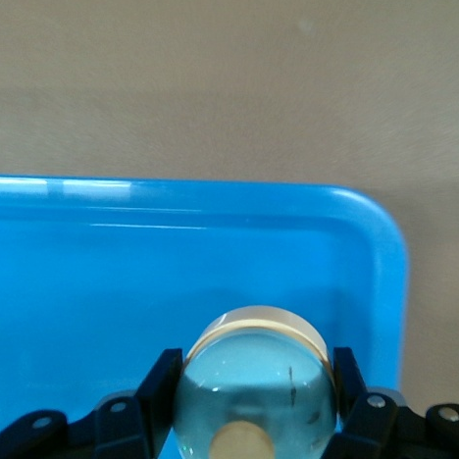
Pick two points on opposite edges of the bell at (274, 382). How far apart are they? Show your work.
Physical size ≈ 5.4 cm
Edge pixels: (178, 382), (334, 382)
Apparent size = 334 - 178 = 156 px
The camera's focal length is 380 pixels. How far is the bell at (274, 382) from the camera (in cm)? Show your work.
Distance from the camera = focal length × physical size / apparent size = 380 × 5.4 / 156 = 13.2 cm
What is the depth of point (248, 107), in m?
0.187
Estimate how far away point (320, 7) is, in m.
0.181
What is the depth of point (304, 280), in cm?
19.5
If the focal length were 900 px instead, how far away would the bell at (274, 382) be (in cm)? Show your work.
Distance from the camera = focal length × physical size / apparent size = 900 × 5.4 / 156 = 31.2 cm
